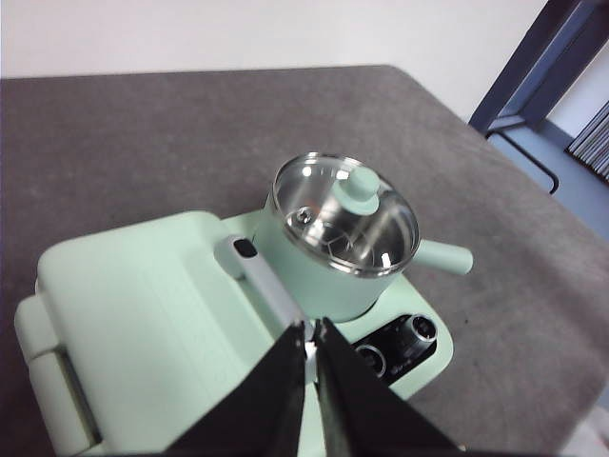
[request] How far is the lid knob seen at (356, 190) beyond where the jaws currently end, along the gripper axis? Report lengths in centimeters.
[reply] 28.1
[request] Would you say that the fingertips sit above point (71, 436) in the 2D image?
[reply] yes
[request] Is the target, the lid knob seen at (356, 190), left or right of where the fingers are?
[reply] right
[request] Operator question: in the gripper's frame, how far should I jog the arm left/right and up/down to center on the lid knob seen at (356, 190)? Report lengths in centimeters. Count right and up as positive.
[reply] [4.0, -3.5]
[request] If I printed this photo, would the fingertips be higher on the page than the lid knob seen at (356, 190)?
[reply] no
